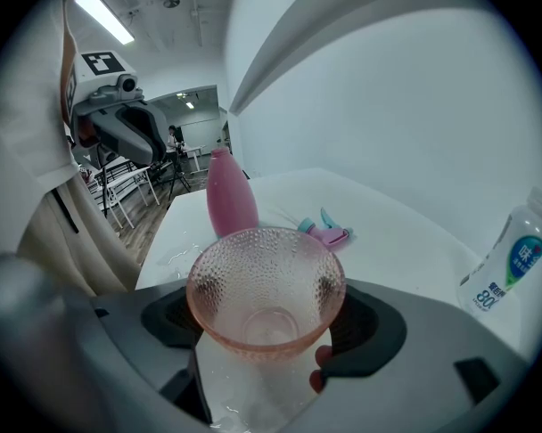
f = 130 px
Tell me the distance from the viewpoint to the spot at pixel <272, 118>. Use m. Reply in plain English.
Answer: Estimated at 1.018 metres.
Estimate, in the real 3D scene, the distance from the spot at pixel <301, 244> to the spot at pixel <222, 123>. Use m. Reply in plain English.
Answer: That's roughly 5.352 metres.
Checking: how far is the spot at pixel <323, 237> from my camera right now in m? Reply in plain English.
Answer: Around 0.205 metres.
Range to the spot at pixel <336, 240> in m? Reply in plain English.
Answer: 0.207 metres from the camera.
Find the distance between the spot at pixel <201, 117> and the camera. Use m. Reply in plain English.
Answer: 3.812 metres.
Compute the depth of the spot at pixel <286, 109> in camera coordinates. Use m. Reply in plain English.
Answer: Estimated at 0.772 metres.
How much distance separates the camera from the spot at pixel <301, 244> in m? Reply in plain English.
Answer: Approximately 0.099 metres.
